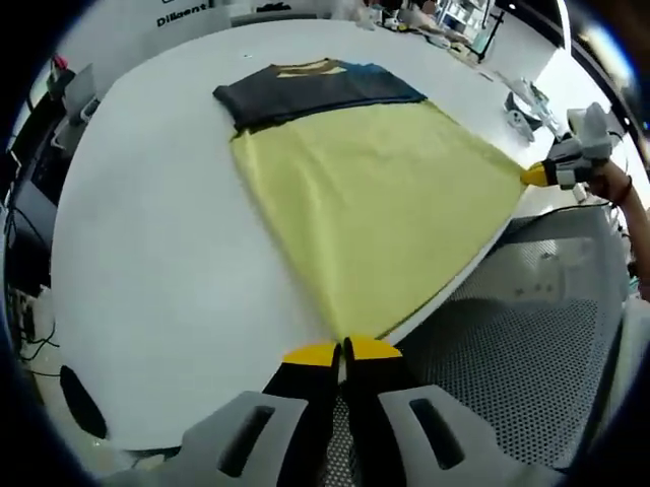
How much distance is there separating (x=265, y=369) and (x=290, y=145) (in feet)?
0.698

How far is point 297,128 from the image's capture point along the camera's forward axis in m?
0.223

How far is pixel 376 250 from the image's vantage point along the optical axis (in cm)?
18.1

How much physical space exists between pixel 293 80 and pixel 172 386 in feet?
1.363

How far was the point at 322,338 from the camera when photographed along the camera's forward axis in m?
0.149

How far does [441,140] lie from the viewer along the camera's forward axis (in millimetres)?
265

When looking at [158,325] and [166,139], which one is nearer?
[158,325]

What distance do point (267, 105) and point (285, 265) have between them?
0.214 meters

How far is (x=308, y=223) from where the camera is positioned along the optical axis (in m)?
0.180

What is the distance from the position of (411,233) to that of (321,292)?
0.100 m

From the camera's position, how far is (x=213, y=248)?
16.2 centimetres

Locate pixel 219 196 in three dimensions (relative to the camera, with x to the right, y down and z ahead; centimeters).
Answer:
(-10.4, -4.4, 18.0)

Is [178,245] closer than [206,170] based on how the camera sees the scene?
Yes

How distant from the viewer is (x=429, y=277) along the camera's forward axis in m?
0.179

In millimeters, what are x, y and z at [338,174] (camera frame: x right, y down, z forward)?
(8, -68, 205)

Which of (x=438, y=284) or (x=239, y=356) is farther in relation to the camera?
(x=438, y=284)

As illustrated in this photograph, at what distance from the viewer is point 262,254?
166 millimetres

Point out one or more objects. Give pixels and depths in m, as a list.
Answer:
- white round table [152,223]: 0.160 m
- yellow cloth [376,213]: 0.195 m
